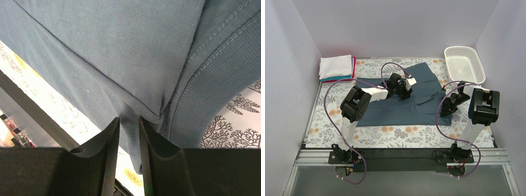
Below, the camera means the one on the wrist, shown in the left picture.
**Question:** how far sideways is the stitched hem seen at (x=220, y=45) from the tool tip
(Unit: inches)
**Answer:** right 1.7 in

**Question:** Tell me how far into the scene the stitched hem seen at (x=220, y=45) sits, measured from the camera. (Unit: inches)
**Answer:** 3.0 in

